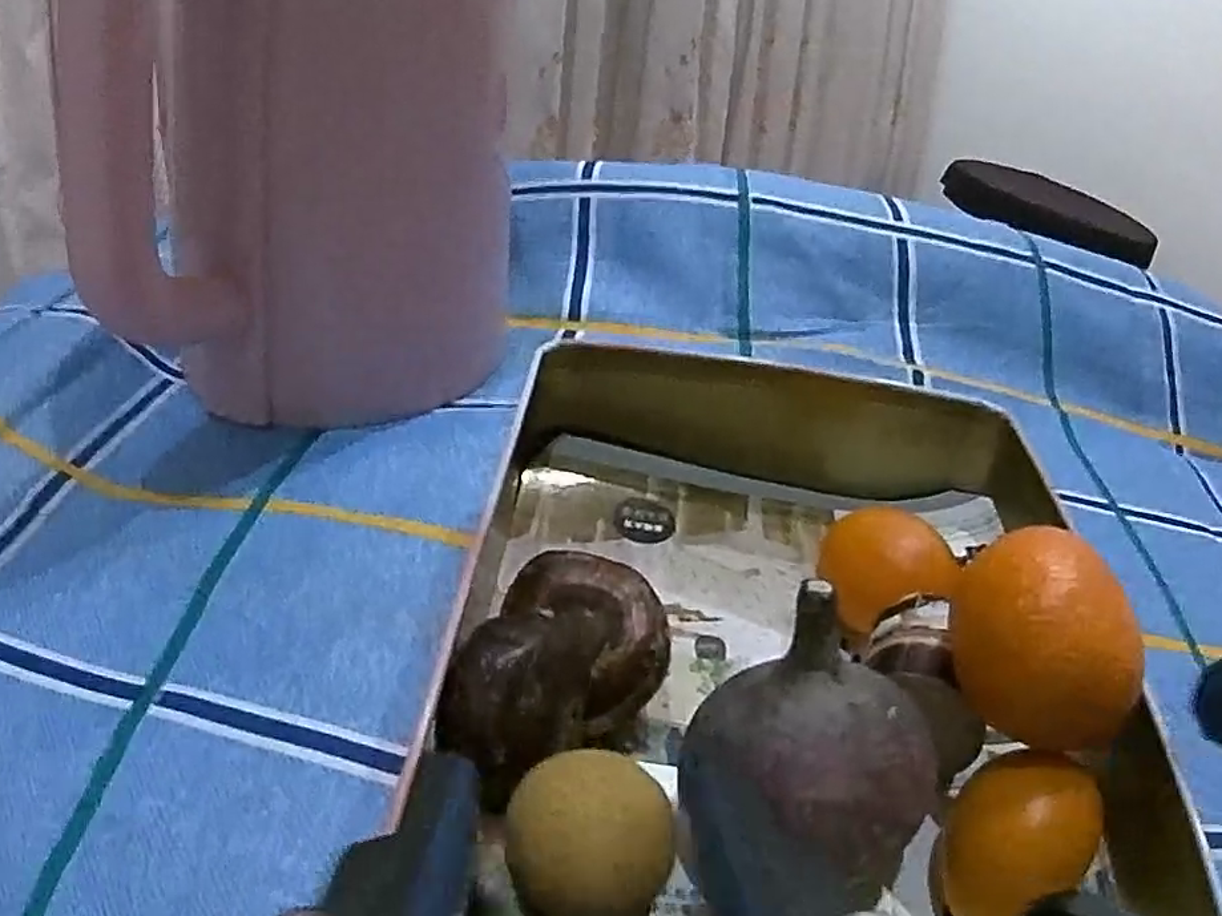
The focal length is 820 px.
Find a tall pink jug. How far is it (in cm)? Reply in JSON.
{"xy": [330, 19], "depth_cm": 19.5}
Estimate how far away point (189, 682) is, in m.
0.183
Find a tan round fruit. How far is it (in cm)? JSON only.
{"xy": [588, 823], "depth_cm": 10.3}
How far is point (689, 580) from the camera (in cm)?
22.7
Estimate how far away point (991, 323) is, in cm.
34.4
